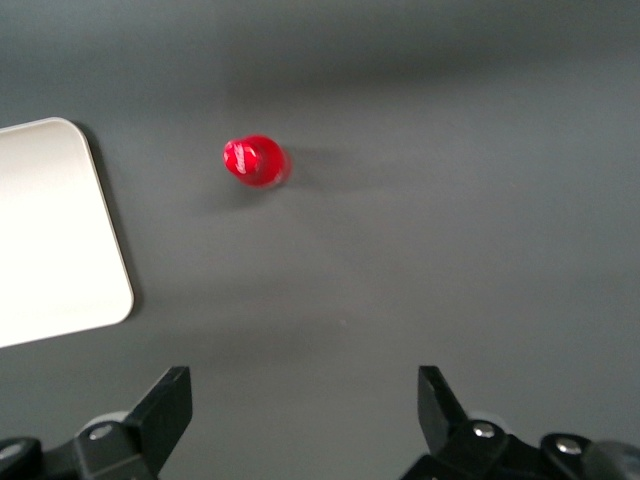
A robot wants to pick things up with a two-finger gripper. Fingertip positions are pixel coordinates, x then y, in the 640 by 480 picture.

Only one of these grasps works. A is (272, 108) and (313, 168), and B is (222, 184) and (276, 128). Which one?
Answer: B

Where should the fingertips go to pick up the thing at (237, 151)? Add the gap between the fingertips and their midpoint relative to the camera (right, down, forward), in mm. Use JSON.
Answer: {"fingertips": [[226, 187], [277, 132]], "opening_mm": 70, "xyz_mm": [-68, -76, 363]}

